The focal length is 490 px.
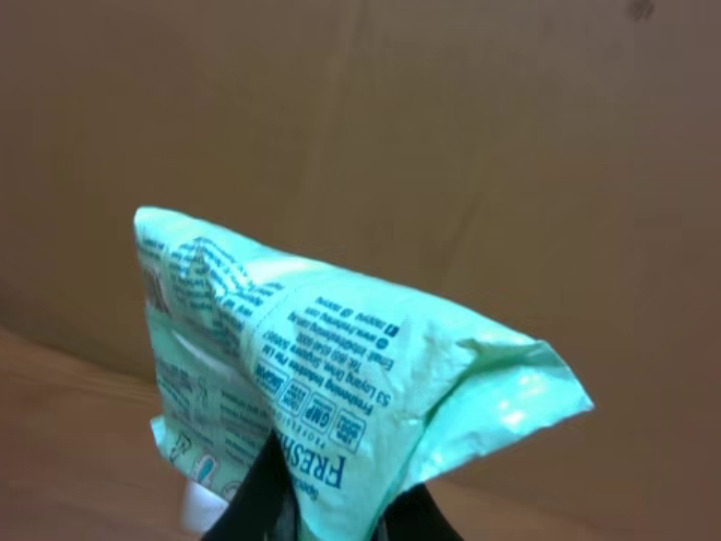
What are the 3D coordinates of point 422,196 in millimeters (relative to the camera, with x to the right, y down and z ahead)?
(54, -65, 427)

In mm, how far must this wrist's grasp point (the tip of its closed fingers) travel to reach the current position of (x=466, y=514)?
531

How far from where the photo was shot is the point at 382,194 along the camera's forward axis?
17.08 inches

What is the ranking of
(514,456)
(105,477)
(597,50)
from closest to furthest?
(597,50)
(105,477)
(514,456)

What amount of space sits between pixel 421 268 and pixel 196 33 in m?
0.28

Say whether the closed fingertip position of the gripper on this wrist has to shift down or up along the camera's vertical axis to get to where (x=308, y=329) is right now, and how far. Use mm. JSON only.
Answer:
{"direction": "up", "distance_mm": 24}

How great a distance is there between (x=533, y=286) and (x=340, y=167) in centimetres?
21.0

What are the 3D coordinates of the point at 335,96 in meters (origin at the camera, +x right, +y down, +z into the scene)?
(-0.020, -0.141, 0.395)

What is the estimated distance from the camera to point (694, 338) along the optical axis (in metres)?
0.46

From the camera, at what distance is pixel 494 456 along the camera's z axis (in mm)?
604

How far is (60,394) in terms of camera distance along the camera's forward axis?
565 mm

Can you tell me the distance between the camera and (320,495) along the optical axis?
70 mm

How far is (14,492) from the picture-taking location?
0.47 meters

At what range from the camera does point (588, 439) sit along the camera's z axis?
55.6 centimetres

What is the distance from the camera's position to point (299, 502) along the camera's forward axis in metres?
0.07

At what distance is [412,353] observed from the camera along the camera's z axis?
0.08 metres

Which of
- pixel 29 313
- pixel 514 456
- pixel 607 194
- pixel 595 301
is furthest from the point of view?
pixel 29 313

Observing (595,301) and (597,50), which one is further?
(595,301)

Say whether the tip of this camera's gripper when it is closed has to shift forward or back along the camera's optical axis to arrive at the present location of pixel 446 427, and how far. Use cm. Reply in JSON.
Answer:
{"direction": "back", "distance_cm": 2.1}

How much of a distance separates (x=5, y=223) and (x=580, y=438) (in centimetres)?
71.5

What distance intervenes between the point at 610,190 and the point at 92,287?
57.1 cm

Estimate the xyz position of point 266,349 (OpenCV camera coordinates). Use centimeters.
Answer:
(-1.6, 1.4, 8.4)

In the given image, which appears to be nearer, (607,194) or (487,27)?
(487,27)

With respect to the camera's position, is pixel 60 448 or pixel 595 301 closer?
pixel 595 301

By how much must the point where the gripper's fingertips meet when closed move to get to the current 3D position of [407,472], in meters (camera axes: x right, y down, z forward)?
(0.011, -0.006, -0.026)

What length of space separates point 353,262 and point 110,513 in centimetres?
34.8
